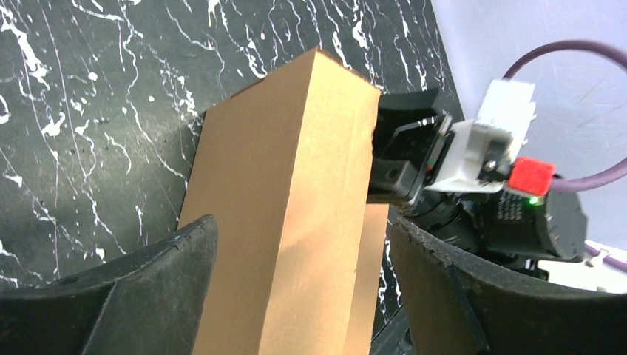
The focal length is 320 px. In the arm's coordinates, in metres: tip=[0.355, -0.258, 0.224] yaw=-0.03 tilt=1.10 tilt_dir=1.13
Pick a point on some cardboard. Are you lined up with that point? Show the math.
Cardboard: pixel (279, 177)
Spot straight below the gripper: (175, 211)
Gap right in the image ≈ 0.011 m
Gap up in the image ≈ 0.022 m
Image right, in the arm's axes = (cos(yaw), sin(yaw)) = (cos(-0.03), sin(-0.03)) = (1.000, -0.030)
Image up, in the arm's axes = (-sin(yaw), cos(yaw)) = (0.030, 1.000)
Move = gap right × image right + gap up × image up = 0.011 × (1.000, -0.030) + 0.022 × (0.030, 1.000) = (0.012, 0.022) m
New position = tip + move = (0.355, -0.258) + (0.012, 0.022) = (0.367, -0.236) m
Length of the move = √(0.012² + 0.022²) = 0.025 m
Lined up (within 0.02 m)? 0.025 ≥ 0.02, so no
